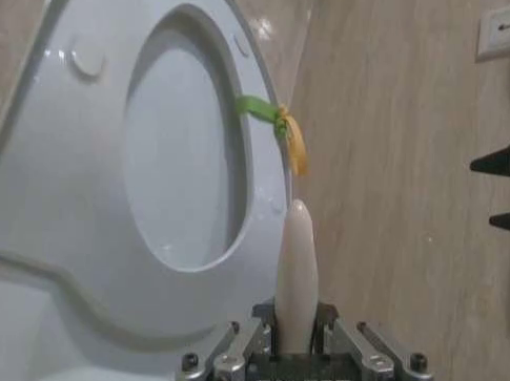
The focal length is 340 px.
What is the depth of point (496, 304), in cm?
62.0
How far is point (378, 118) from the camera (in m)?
0.905
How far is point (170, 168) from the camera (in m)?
0.501
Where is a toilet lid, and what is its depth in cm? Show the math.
Pixel: (159, 211)
Endpoints: (4, 124), (281, 158)
Span in pixels = √((281 − 4)² + (158 − 124)²) = 279 px
Real span ≈ 38.1 cm
Distance from the camera = focal length × real span ÷ span in pixels = 340 × 38.1 ÷ 279 = 46.4 cm
